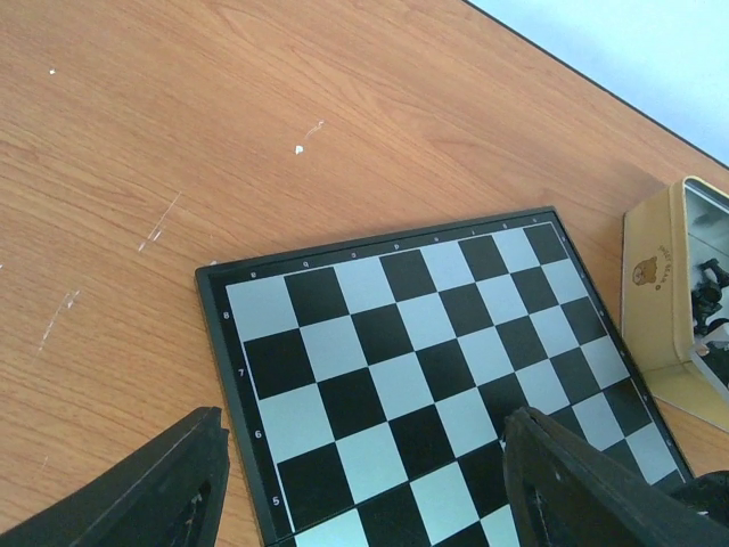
Input: Of the point at <582, 455> and the point at <303, 399>, which one is farther from the camera?
Output: the point at <303, 399>
Input: how far away is the point at <685, 161> from the camera in this shot
Use m.
Output: approx. 0.489 metres
Input: What's the z-distance of the point at <196, 529> from the camera in m?
Output: approx. 0.084 metres
